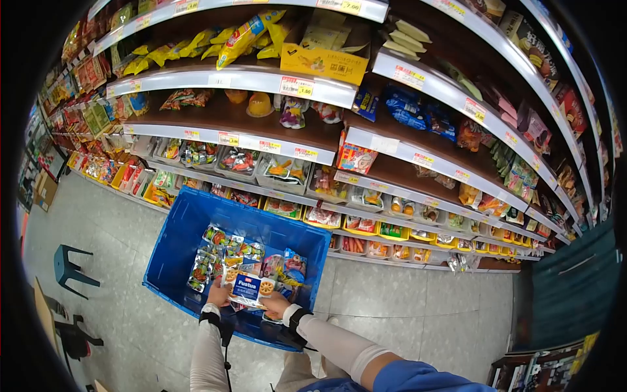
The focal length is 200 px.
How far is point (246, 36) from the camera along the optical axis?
29.5cm

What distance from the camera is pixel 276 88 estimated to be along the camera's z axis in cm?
36.6

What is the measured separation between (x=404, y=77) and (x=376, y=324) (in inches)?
55.91

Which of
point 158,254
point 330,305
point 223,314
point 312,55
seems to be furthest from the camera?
point 330,305

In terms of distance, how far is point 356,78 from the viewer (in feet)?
1.190

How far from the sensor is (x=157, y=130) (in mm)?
489

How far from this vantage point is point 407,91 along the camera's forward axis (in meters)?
0.562

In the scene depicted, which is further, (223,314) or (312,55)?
(223,314)

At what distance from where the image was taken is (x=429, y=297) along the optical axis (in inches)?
51.84

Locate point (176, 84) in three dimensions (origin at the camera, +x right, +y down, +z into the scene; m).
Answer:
(-0.382, -0.310, 0.350)

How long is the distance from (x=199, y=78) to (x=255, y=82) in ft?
0.527

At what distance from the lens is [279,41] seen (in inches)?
12.74

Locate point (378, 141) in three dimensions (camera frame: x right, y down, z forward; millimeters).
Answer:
(139, -153, 469)

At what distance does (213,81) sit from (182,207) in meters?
0.516

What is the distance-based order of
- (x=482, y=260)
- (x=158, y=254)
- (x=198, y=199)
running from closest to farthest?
(x=158, y=254) < (x=198, y=199) < (x=482, y=260)

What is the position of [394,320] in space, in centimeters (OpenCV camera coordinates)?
(52.4, 86.5, 121.1)

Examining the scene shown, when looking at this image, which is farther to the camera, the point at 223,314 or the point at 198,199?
the point at 198,199

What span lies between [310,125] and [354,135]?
19.0 cm

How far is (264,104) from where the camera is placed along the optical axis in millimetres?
553

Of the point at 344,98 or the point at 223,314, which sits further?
the point at 223,314

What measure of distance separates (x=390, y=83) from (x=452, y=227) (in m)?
0.682

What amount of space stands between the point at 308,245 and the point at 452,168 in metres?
0.585

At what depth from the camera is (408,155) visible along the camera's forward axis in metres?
0.482
